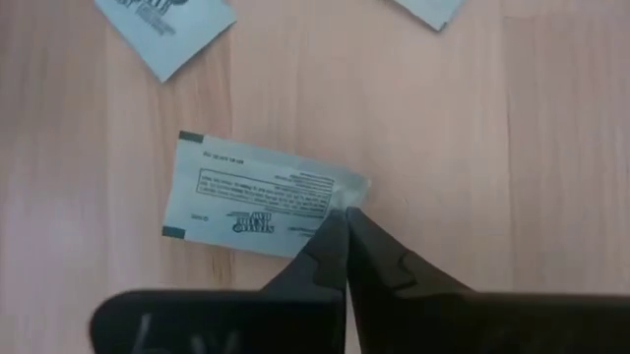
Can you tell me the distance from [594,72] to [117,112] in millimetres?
182

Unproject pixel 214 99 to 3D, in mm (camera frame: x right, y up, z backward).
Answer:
(-39, 30, -126)

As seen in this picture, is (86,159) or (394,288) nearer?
(394,288)

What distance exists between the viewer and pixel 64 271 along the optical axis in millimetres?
131

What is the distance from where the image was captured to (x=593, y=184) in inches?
4.66

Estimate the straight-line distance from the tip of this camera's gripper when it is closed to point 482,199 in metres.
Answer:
0.056

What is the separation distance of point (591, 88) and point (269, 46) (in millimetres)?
121

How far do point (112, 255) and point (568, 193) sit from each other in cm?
18.0

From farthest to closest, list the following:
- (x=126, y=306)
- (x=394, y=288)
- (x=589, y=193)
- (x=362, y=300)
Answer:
(x=589, y=193) → (x=362, y=300) → (x=394, y=288) → (x=126, y=306)

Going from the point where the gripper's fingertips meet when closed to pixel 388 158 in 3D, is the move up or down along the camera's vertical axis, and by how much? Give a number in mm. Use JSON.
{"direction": "up", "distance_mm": 26}

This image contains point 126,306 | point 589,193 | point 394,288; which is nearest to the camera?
point 126,306

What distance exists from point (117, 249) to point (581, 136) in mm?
185

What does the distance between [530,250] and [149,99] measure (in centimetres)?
15.9

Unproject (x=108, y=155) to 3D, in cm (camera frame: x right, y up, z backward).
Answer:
(-8.2, 0.9, -12.8)

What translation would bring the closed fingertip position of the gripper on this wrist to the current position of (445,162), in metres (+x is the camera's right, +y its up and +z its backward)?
(0.040, 0.024, -0.013)

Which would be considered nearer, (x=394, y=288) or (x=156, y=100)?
(x=394, y=288)

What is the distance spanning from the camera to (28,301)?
0.432ft

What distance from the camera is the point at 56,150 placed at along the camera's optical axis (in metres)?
0.128

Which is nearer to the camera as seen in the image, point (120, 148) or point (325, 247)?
point (325, 247)

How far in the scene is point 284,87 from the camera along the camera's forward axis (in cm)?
12.4

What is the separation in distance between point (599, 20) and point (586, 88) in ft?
0.081

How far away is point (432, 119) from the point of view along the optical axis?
0.122m

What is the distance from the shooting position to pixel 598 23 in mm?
116

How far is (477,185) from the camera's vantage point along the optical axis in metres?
0.122

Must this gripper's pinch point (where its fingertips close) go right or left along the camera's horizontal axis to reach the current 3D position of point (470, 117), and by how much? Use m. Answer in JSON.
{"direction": "right", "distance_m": 0.049}

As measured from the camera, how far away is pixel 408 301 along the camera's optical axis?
56mm

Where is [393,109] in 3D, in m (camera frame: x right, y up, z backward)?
(0.030, 0.026, -0.122)
